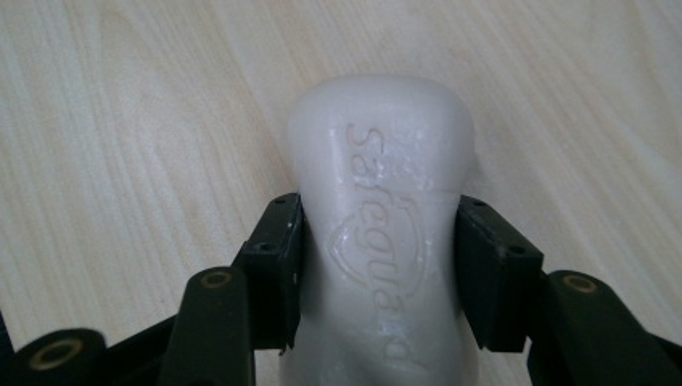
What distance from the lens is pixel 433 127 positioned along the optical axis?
7.5 cm

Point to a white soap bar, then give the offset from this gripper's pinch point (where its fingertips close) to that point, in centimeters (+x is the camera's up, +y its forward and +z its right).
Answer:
(385,234), offset (-0.2, -4.1, 0.0)

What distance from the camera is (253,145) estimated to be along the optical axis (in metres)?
0.127

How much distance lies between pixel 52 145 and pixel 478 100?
0.158 metres

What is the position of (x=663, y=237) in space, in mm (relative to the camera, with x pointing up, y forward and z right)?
(-17, 129, 120)

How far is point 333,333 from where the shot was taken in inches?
2.75

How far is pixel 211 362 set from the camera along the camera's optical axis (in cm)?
4.7

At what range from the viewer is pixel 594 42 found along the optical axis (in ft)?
0.450

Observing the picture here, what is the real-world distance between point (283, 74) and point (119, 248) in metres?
0.085

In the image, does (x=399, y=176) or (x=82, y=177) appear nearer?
(x=399, y=176)

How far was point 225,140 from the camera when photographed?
0.127 meters

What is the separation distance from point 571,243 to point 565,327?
0.087 meters

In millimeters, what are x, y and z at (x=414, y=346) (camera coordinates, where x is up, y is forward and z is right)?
(-30, 68, 14)

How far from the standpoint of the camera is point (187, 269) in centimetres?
12.1

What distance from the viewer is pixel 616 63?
13.6 centimetres

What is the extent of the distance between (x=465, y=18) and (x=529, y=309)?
11.5cm

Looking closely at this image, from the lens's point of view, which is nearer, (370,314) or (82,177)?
(370,314)
